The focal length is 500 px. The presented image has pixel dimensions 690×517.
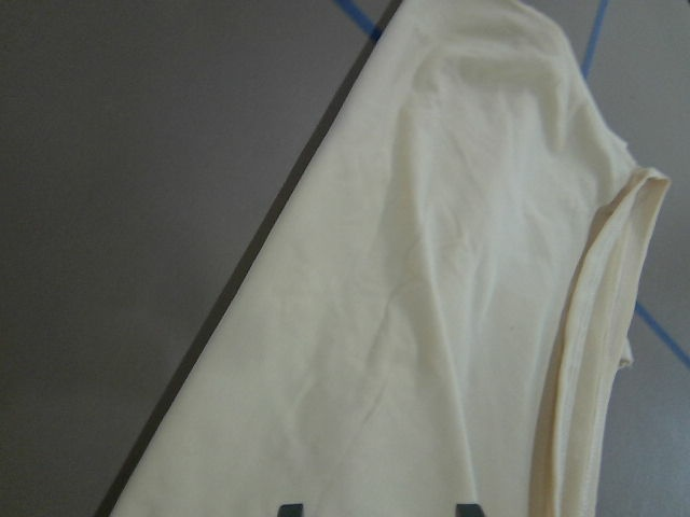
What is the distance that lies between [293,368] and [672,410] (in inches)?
15.31

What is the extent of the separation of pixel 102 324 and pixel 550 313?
0.28 meters

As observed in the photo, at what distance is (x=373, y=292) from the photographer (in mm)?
256

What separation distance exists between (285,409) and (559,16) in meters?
0.37

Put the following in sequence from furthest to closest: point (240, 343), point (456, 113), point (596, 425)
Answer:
point (596, 425)
point (456, 113)
point (240, 343)

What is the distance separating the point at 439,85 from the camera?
0.981ft

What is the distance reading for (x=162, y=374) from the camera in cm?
20.1

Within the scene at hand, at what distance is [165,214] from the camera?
0.21 metres

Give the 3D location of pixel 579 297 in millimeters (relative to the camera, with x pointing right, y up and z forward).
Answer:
(173, -27, 372)

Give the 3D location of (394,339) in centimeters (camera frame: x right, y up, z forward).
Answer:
(2.5, -4.0, 25.7)

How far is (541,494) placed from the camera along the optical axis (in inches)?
12.77

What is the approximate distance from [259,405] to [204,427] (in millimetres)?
25

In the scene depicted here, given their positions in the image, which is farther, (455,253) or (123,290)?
(455,253)

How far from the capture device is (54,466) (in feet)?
0.58

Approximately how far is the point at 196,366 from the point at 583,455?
28.5 cm

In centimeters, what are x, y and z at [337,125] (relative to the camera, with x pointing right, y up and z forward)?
(-0.4, 7.0, 25.7)

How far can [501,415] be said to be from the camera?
0.31 meters

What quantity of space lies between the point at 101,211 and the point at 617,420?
0.39 metres

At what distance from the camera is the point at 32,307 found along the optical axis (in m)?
0.18

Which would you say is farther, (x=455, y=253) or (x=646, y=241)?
(x=646, y=241)

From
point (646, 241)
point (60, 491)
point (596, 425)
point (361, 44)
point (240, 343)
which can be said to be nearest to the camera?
point (60, 491)

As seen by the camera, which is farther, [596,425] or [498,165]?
[596,425]

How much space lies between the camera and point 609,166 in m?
0.41
